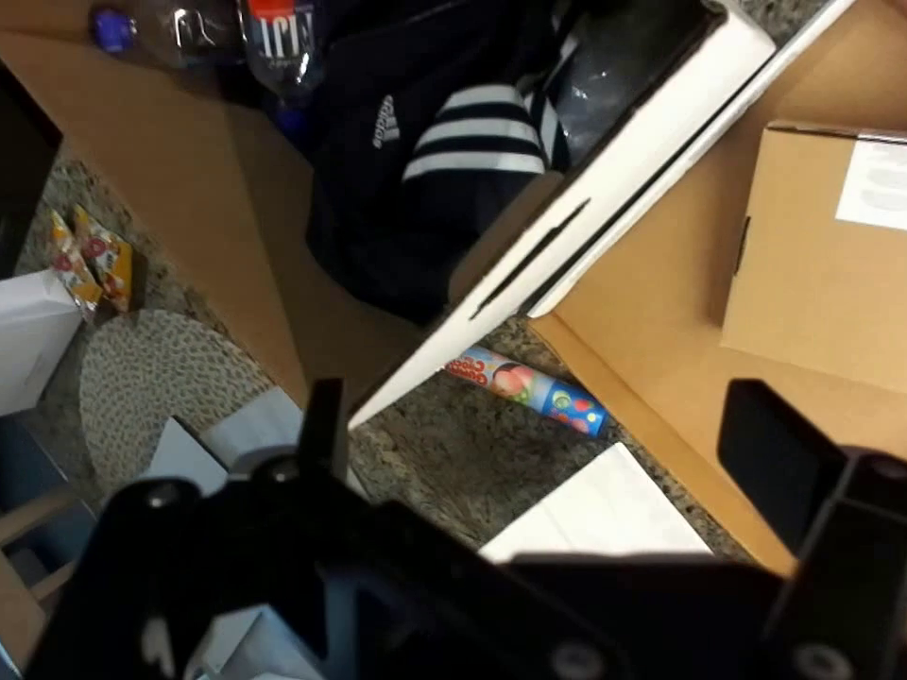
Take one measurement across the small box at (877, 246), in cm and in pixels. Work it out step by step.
True size ≈ 16.7 cm
Endpoints: (865, 382), (888, 133)
Size in the image = √((888 - 865)² + (382 - 133)²) = 250 px
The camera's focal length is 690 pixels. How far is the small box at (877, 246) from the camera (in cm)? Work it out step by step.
Depth = focal length · true size / size in the image = 690 · 16.7 / 250 = 46.1 cm
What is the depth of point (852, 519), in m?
0.097
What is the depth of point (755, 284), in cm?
48.8
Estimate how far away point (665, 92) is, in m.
0.281
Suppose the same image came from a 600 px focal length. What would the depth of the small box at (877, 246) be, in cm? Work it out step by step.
Depth = focal length · true size / size in the image = 600 · 16.7 / 250 = 40.1 cm
